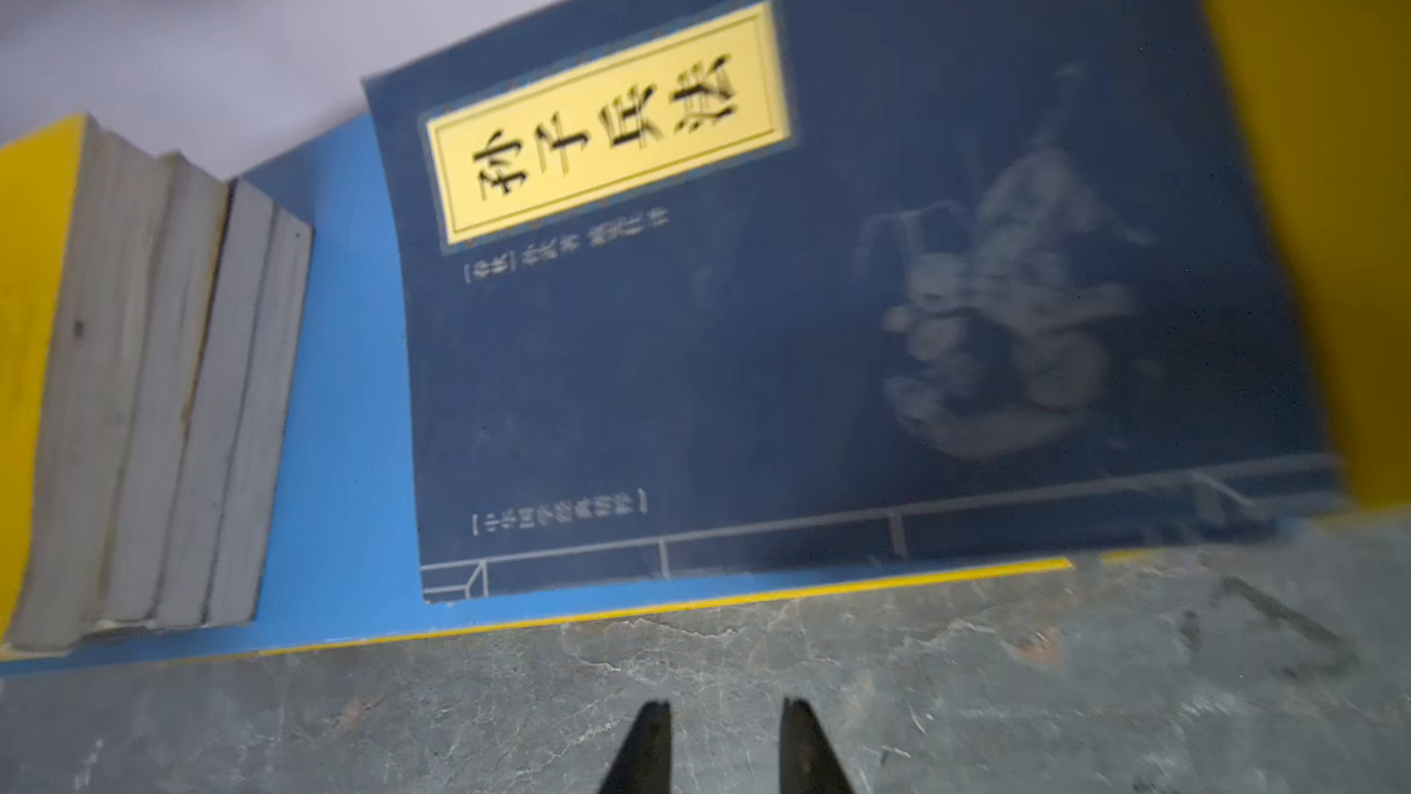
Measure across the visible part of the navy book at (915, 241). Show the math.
Real size ≈ 18.2 cm
Opposite edges: (405, 291), (1258, 209)
Apparent size = √((1258 − 405)² + (291 − 209)²) = 857 px
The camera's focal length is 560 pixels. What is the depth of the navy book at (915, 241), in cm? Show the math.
Depth = focal length × real size ÷ apparent size = 560 × 18.2 ÷ 857 = 11.9 cm
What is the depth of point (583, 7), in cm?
13.7
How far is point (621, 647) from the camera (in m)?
0.292
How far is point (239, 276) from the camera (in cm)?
19.5
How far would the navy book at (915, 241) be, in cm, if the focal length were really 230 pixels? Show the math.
Depth = focal length × real size ÷ apparent size = 230 × 18.2 ÷ 857 = 4.9 cm
